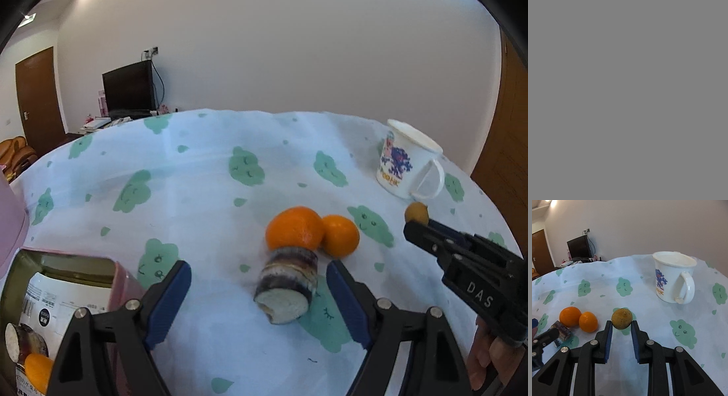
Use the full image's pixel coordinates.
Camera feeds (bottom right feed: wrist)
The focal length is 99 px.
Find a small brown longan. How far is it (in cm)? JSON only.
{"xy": [622, 318], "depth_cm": 11.3}
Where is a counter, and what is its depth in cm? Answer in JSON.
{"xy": [651, 315], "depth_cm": 18.3}
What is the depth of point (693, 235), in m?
0.635
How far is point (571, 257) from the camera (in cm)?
194.9
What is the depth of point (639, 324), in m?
0.171
